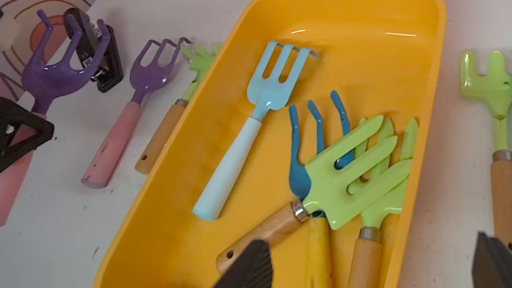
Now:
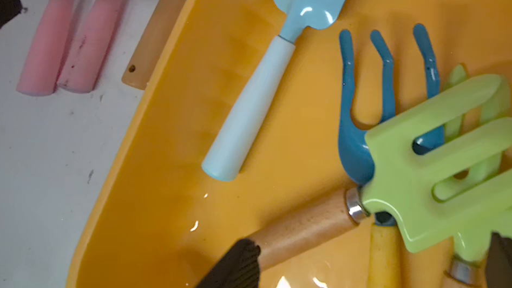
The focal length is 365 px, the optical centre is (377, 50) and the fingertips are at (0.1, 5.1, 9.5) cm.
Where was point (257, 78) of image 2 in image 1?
[235, 146]
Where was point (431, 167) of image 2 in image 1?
[346, 175]
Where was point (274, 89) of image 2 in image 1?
[247, 152]
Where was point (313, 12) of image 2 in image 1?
[273, 102]
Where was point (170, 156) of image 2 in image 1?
[172, 201]
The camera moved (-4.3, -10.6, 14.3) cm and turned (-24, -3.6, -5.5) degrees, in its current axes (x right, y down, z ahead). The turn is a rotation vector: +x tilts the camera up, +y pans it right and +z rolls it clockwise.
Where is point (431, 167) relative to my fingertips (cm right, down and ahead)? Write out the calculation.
Match in image 1: (346, 175)
Lens distortion: small
Without the rotation = (346, 175) rotated by (24, 3.6, 5.5) degrees = (366, 15)
Parallax in y = 15 - 167 = -152 px
Pixels from centre = 15 - 50 = -35 px
Depth = (focal length * move down - pixels from centre * move ahead) / parallax = (365 * (-10.6) - (-35) * 14.3) / (-152) = (-3869 - (-500.5)) / (-152) = -3368.5 / (-152) = 22.2 cm
Right of the camera ≈ 3.3 cm
Down from the camera ≈ 6.6 cm
Offset = (right, down, depth) - fingertips = (3.3, 6.6, 22.2) - (0.1, 5.1, 9.5) = (3.2, 1.5, 12.7) cm
If I closed now, would that point be between the fingertips? no
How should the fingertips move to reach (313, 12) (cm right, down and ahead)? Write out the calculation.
Match in image 1: (273, 102)
Lens distortion: small, but non-square pixels can throw off triangulation
Estimated depth ≈ 25.8 cm
Right of the camera ≈ -4.5 cm
Down from the camera ≈ -2.5 cm
Offset = (right, down, depth) - fingertips = (-4.5, -2.5, 25.8) - (0.1, 5.1, 9.5) = (-4.6, -7.6, 16.3) cm
If I closed now, would that point be between the fingertips? no
